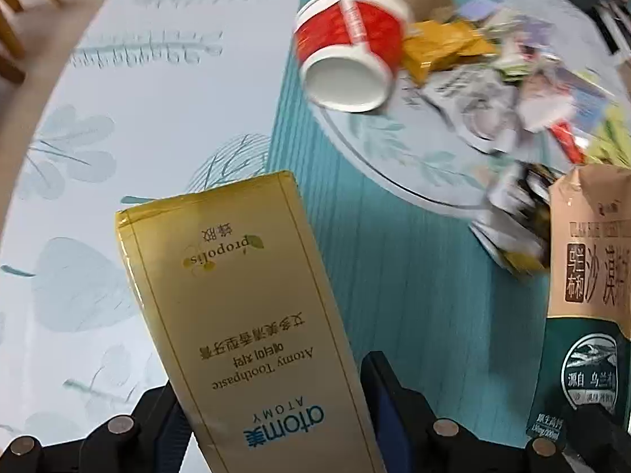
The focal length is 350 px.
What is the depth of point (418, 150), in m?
0.20
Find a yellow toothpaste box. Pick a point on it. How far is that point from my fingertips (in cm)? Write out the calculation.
Where the fingertips would meet: pixel (278, 362), depth ≈ 13.1 cm
Yellow toothpaste box: pixel (246, 340), depth ≈ 8.9 cm
Ahead = object depth - fingertip depth = 8.9 - 13.1 = -4.2 cm
Right of the fingertips ≈ -0.8 cm
Down from the fingertips ≈ -1.7 cm
Total distance = √(ahead² + right² + down²) = √((-4.2)² + (-0.8)² + (-1.7)²) = 4.6 cm
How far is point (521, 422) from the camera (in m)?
0.18
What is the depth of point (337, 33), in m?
0.16
